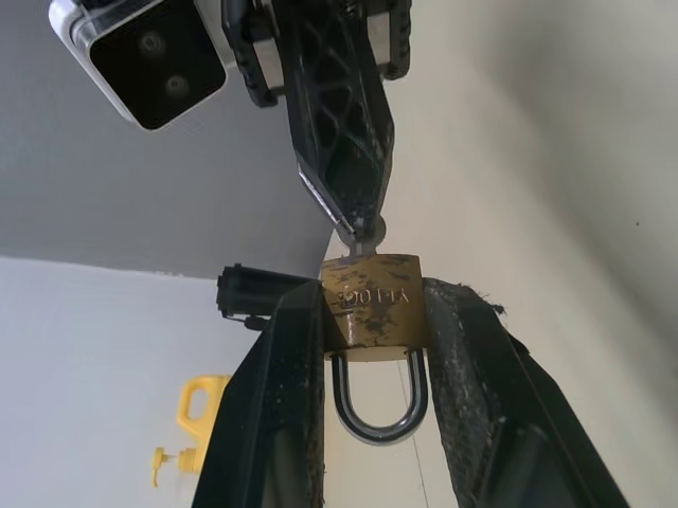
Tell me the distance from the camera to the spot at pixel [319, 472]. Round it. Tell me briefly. 7 centimetres or so.
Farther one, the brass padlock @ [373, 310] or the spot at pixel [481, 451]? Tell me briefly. The brass padlock @ [373, 310].
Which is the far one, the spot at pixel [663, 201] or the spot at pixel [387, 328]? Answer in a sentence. The spot at pixel [663, 201] is further away.
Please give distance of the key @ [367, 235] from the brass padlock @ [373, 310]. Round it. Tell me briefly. approx 2 centimetres
